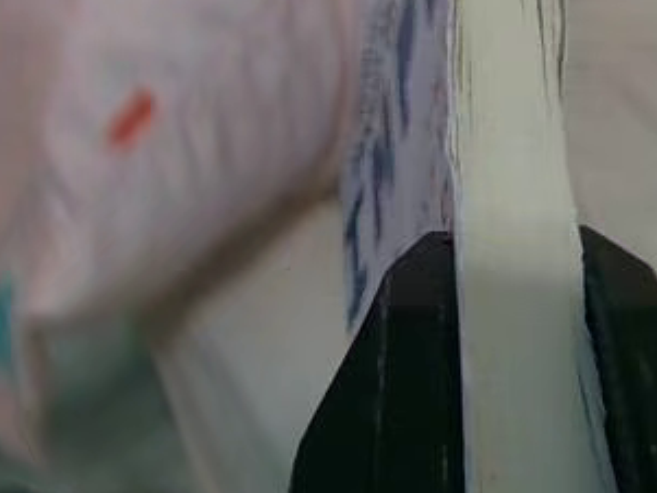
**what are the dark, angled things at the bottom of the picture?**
the gripper's jaws

**How far is the spot at pixel (520, 295) from me, looking through this camera?**
around 0.080 m

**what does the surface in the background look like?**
plain, pale and beige-grey

**How much more depth does point (638, 160) have than point (60, 295)?**
around 0.045 m

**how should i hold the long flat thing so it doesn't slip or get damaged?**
grip it firmly but gently

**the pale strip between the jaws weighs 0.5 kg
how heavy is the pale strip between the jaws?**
0.5 kg

